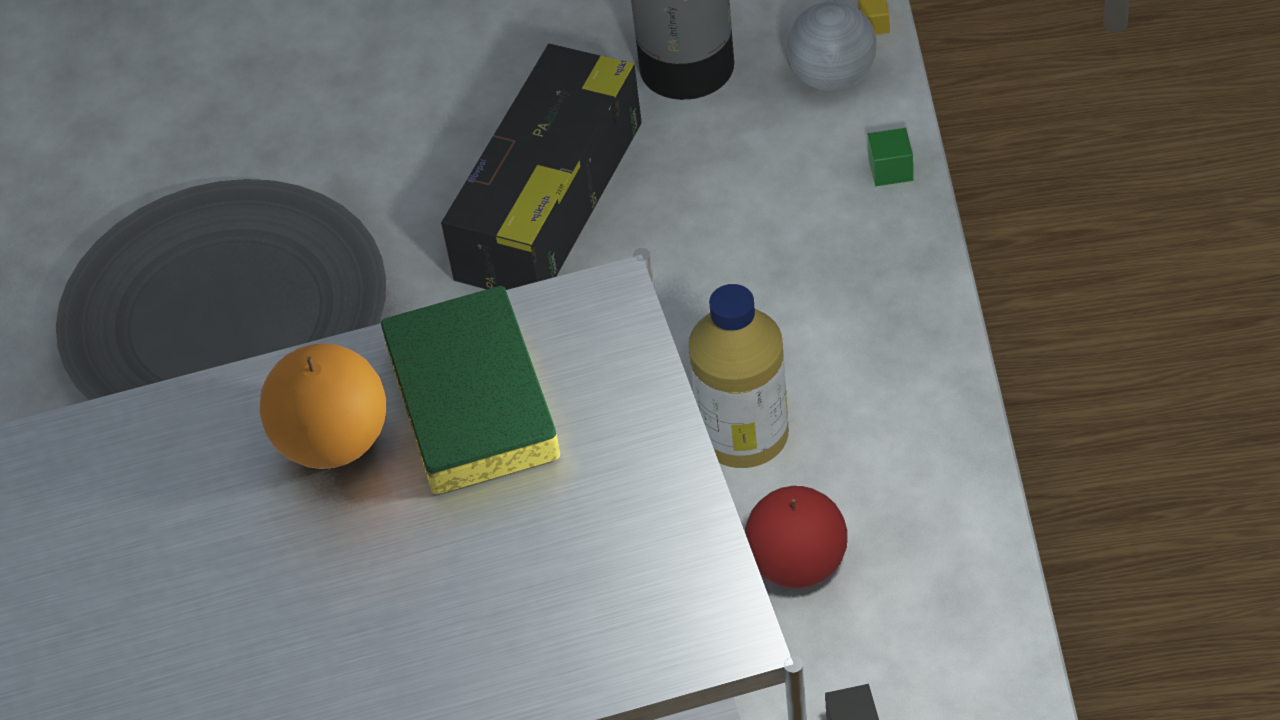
estimated 3D distance, the sponge near column 470, row 390 to the bottle near column 740, row 379: 0.3 m
estimated 3D distance, the spot at pixel column 895, row 136 to the spot at pixel column 766, row 692: 0.5 m
estimated 3D distance, the spot at pixel column 148, row 297 to the block near column 876, row 14: 0.6 m
